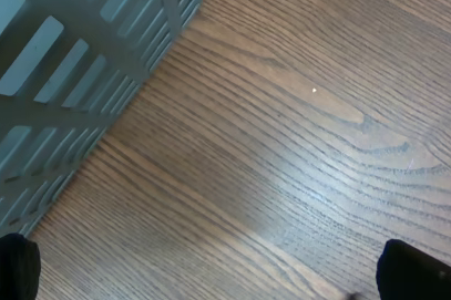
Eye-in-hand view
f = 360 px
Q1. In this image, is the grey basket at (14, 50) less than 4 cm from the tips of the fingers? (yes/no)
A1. no

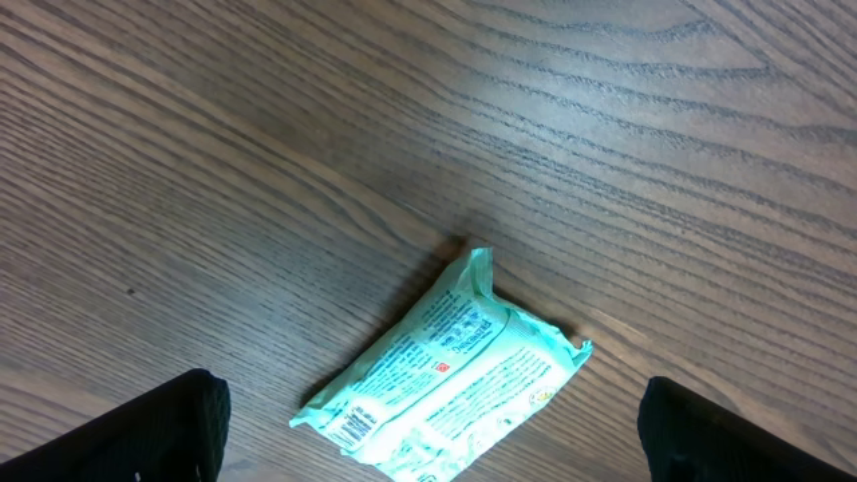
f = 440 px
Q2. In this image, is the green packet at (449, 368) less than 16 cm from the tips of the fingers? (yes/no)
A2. yes

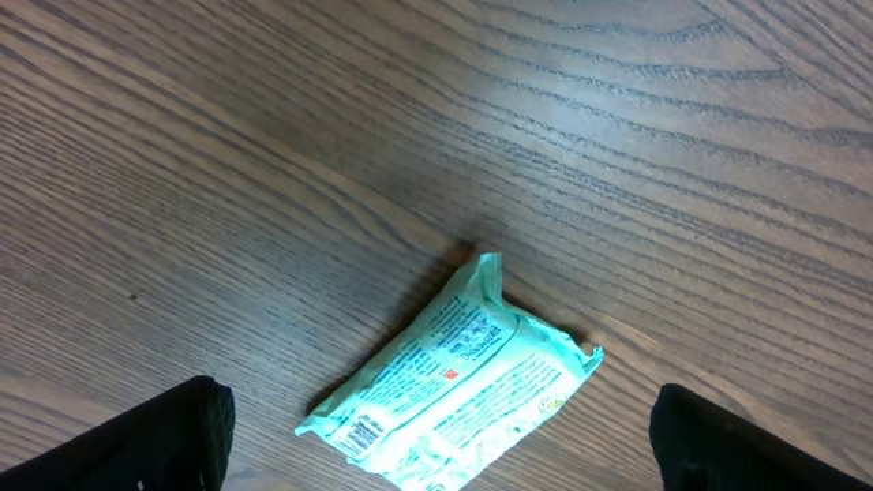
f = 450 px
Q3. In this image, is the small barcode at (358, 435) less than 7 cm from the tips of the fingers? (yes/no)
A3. no

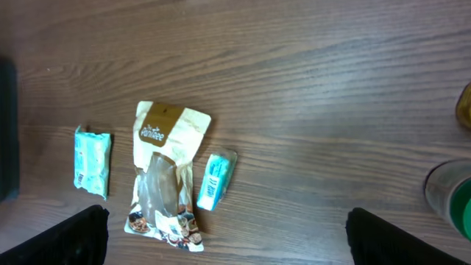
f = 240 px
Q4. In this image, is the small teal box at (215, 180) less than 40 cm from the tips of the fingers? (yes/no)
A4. yes

